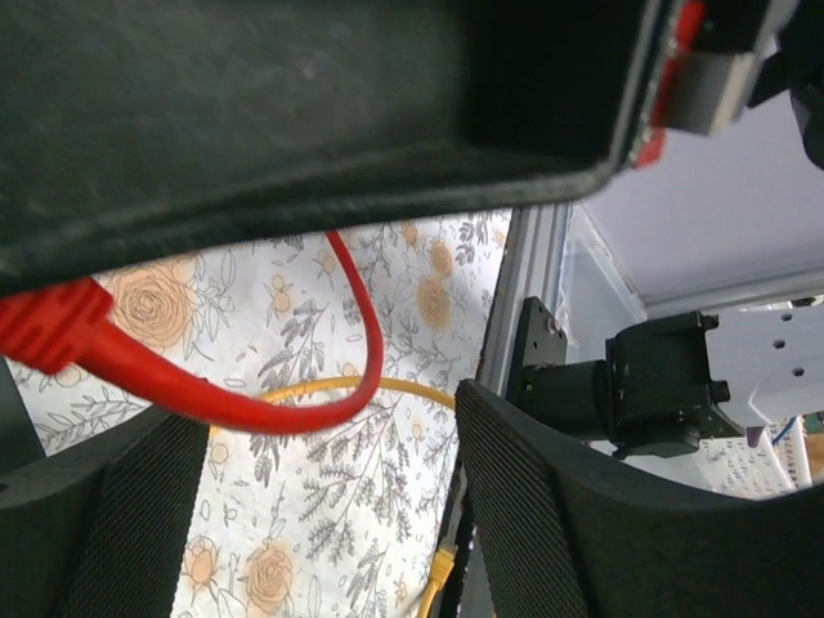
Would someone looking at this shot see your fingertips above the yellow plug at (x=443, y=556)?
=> Yes.
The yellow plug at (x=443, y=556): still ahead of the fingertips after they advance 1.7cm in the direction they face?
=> yes
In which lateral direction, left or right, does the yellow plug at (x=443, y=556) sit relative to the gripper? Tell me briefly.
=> Right, as far as I can tell.
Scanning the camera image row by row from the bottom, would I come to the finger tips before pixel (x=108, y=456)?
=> No.
